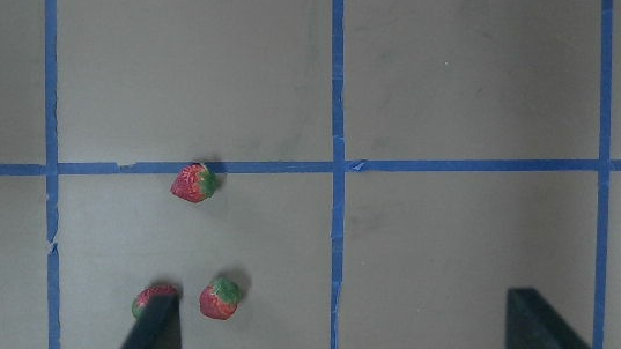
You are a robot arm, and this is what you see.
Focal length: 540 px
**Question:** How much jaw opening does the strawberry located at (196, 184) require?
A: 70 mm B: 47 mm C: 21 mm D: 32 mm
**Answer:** D

